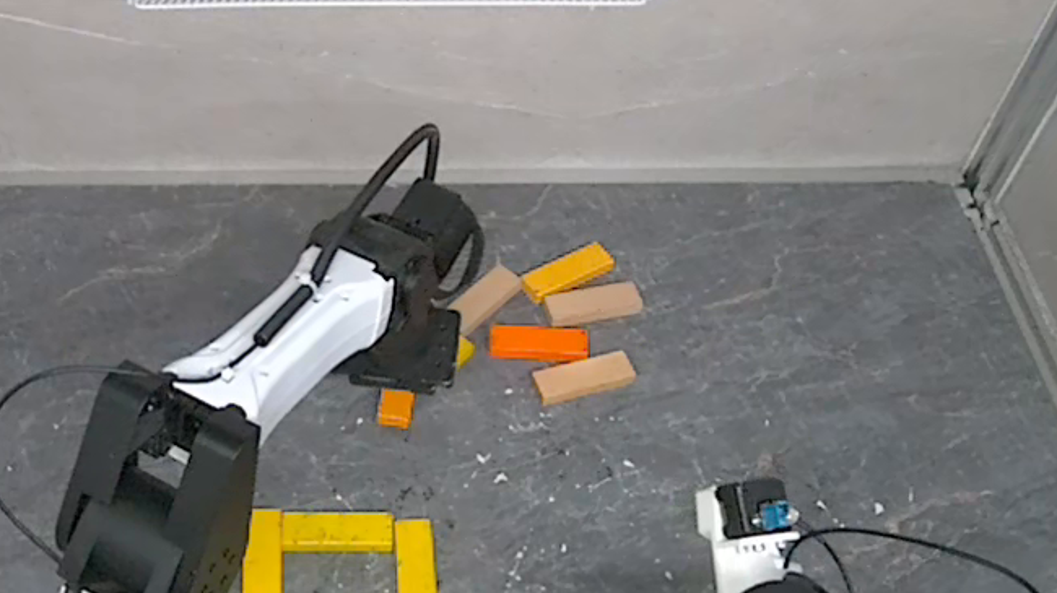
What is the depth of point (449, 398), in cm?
106.5
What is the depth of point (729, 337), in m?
1.11
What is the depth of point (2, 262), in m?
1.17
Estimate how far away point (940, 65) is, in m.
1.17
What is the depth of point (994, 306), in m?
1.15
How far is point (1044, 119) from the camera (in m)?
1.18
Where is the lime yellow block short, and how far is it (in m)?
(415, 540), 0.960 m
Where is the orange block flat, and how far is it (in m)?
(501, 341), 1.091 m
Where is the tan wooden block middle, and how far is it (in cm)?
(599, 301), 112.7 cm
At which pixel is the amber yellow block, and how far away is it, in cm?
(582, 264), 115.8 cm
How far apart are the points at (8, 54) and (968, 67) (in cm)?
94.2
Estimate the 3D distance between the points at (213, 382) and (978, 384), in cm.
76.2
